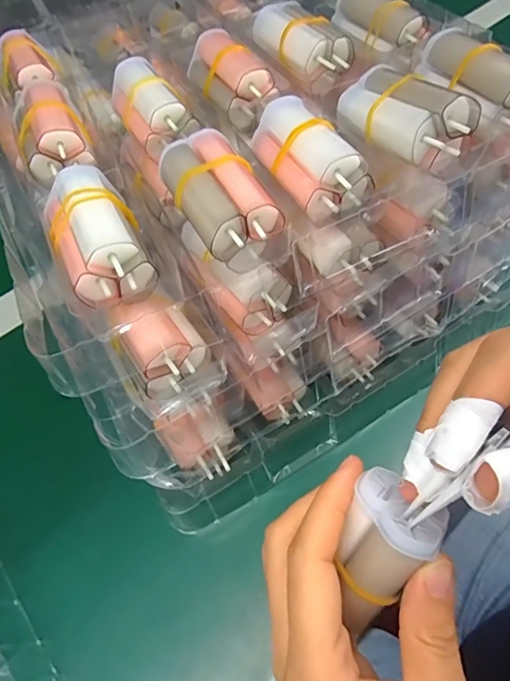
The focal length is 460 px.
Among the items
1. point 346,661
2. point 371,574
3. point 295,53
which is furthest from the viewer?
point 295,53

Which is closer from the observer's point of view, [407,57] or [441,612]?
[441,612]

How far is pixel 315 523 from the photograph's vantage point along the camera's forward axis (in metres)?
0.169

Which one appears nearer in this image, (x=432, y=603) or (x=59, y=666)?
(x=432, y=603)

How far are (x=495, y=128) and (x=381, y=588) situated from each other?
0.223 meters

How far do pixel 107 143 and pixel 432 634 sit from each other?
1.085 ft

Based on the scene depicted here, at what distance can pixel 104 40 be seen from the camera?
1.271ft

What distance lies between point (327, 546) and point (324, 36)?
10.47 inches

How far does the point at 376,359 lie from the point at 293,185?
4.59 inches

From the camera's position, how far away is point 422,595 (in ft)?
0.518

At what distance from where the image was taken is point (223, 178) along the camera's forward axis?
0.199m

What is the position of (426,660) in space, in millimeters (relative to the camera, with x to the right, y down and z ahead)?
(57, 106, 151)

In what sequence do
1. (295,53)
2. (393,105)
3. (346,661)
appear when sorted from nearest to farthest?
(346,661)
(393,105)
(295,53)

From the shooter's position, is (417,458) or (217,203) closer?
(417,458)

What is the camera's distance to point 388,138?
0.212 metres

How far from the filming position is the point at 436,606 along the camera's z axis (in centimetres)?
15.7

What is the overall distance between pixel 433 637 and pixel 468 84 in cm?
24.5

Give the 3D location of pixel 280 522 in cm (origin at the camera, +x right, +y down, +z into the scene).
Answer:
(1.0, 7.5, 18.7)

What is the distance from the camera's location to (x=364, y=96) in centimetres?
22.5

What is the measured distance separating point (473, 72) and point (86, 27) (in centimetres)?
33.1

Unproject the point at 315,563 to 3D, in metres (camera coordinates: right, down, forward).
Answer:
(0.021, 0.078, 0.160)

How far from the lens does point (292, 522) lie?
18.6 centimetres

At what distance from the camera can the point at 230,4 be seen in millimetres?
396
